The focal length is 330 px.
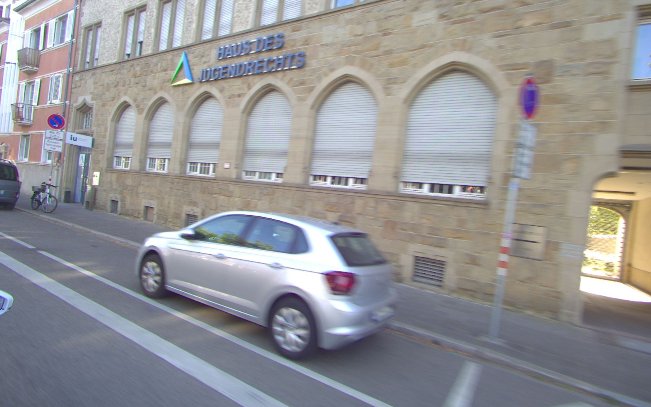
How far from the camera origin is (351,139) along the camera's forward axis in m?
8.74

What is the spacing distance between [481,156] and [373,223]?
2.72 m

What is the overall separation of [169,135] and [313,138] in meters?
6.84

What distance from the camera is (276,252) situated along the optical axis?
3821mm

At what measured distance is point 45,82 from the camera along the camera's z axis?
19.0 metres

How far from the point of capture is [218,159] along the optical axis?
11.3 metres

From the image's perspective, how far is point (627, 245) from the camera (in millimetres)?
13278

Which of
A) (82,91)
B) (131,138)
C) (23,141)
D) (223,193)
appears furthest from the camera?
(23,141)

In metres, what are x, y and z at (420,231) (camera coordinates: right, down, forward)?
(2.07, 0.40, 7.41)

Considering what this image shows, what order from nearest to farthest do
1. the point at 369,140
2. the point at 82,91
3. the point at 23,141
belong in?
1. the point at 369,140
2. the point at 82,91
3. the point at 23,141

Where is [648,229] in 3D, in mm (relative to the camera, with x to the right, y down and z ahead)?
(11172, 564, 11645)

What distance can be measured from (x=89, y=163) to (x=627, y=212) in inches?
946

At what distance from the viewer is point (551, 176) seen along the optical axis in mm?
6162

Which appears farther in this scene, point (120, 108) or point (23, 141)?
point (23, 141)

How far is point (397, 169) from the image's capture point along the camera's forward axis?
7.81m

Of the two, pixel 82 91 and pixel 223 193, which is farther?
pixel 82 91

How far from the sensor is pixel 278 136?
1006cm

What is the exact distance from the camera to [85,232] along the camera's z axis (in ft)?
33.0

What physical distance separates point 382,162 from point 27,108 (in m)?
24.0

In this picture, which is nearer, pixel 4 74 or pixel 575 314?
pixel 575 314

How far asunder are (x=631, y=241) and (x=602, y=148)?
1027 cm

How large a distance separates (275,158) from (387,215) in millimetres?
4061

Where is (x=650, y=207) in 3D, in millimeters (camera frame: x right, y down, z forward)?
(11317, -174, 11689)
